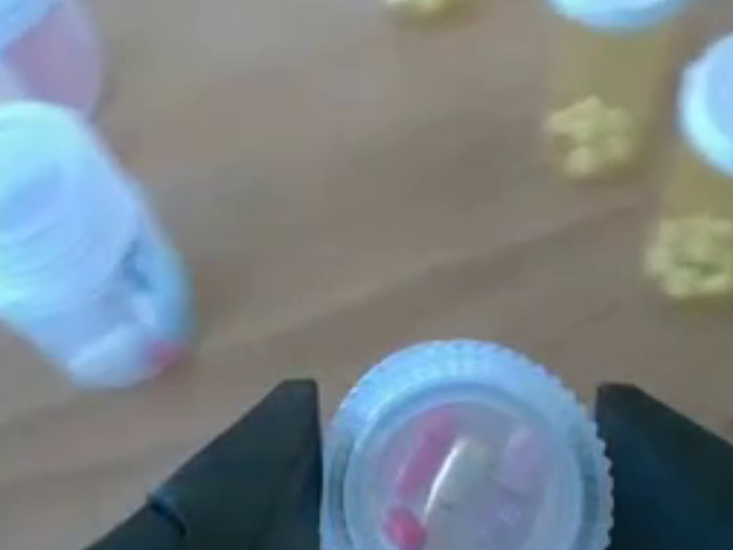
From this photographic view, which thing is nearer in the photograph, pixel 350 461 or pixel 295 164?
pixel 350 461

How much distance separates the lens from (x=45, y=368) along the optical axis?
0.207 meters

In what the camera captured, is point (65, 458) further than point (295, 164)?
No

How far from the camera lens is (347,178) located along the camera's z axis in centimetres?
22.1

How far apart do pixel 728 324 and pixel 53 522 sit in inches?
5.73

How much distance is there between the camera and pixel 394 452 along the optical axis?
10.1cm

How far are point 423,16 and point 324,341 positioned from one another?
0.090 metres

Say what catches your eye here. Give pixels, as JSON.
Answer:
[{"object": "clear bottle", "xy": [466, 496]}]

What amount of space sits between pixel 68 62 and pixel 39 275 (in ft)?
0.266

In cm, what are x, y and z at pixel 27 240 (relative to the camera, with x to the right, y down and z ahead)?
(-5.5, -0.6, 15.4)

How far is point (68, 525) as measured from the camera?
192 millimetres

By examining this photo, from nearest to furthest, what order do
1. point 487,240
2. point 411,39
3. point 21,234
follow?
point 21,234
point 487,240
point 411,39

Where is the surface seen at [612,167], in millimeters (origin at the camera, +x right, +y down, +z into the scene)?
(56, -24, 212)

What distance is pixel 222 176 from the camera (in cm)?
22.5

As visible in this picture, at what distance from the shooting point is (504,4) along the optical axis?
0.238 metres

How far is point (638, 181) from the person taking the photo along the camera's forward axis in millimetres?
213

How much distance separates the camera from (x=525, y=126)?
222 mm

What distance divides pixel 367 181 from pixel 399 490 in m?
0.128
